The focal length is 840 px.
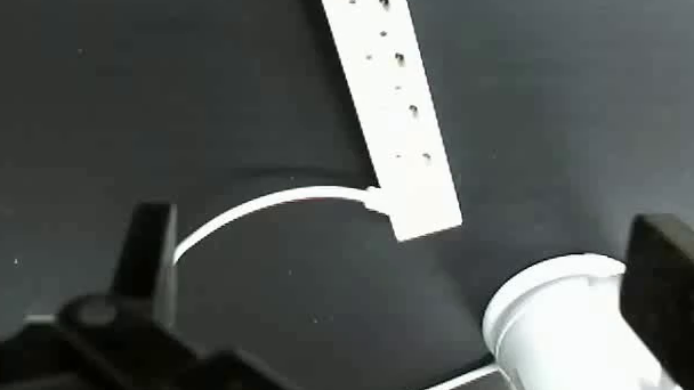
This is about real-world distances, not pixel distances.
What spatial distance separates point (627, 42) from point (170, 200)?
1.138 ft

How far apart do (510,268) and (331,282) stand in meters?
0.148

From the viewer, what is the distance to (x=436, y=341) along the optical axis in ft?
2.493

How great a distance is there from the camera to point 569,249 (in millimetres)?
712

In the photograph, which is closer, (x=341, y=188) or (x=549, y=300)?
(x=341, y=188)

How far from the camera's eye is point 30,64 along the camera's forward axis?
54.9 cm

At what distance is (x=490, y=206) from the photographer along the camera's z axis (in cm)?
67.5

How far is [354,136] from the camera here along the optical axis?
61.9 cm

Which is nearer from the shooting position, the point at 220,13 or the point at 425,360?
the point at 220,13

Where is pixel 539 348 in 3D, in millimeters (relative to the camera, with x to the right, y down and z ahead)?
(146, 117, 676)

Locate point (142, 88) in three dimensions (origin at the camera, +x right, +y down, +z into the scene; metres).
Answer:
(-0.144, -0.075, 0.572)

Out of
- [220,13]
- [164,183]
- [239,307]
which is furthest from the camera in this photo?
[239,307]

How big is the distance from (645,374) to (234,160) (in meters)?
0.333

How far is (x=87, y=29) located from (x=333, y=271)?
284 millimetres

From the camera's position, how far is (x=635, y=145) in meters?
0.658

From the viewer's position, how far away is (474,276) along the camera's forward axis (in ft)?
2.357

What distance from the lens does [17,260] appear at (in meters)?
0.647

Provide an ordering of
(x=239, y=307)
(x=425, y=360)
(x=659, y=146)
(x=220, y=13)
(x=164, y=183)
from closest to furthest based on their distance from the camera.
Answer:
1. (x=220, y=13)
2. (x=164, y=183)
3. (x=659, y=146)
4. (x=239, y=307)
5. (x=425, y=360)

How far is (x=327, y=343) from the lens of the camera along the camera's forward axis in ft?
2.446

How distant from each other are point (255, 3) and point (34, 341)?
458mm

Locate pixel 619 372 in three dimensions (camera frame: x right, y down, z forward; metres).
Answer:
(0.192, 0.126, 0.637)

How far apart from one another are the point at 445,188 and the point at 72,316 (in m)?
0.528

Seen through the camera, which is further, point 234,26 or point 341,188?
point 341,188
